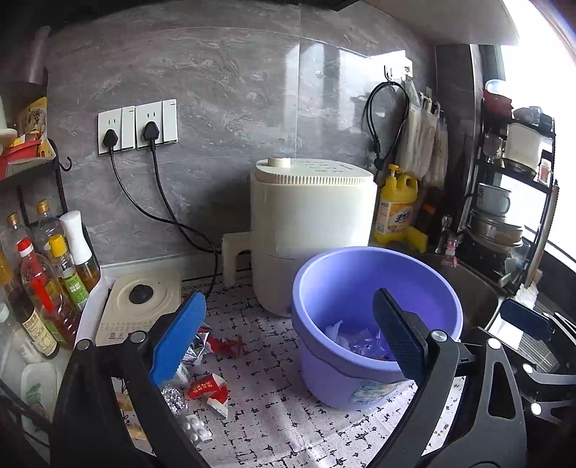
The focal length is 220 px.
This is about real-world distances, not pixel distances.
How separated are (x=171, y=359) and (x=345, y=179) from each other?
0.923 ft

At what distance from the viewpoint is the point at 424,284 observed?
0.249 meters

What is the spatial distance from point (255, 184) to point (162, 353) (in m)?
0.280

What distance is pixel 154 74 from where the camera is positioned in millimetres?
293

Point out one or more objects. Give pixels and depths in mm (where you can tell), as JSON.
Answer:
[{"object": "foil ball", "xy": [173, 398], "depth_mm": 195}, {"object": "cream appliance", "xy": [310, 223], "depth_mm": 300}, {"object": "purple plastic bucket", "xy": [374, 324]}, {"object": "white blister pack", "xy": [196, 430]}, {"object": "red-and-silver scrap", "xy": [220, 344], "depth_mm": 290}, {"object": "cream hotplate", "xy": [140, 306], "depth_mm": 337}]

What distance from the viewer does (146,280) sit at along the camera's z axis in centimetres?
40.4

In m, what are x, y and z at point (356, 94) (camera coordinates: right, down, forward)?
(0.181, -0.358, 0.483)

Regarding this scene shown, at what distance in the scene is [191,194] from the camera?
432mm

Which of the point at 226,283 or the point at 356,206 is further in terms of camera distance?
the point at 226,283

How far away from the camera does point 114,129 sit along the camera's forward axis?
29.8 cm

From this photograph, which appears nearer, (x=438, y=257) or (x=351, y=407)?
(x=351, y=407)

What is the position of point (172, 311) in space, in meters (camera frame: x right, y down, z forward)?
(-0.205, 0.144, 0.341)

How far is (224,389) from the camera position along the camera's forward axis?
0.240 meters

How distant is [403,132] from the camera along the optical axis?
552mm

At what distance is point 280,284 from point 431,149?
60.3 centimetres

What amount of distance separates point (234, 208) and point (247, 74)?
299mm

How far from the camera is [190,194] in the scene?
43.1 cm

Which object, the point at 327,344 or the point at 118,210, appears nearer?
the point at 327,344
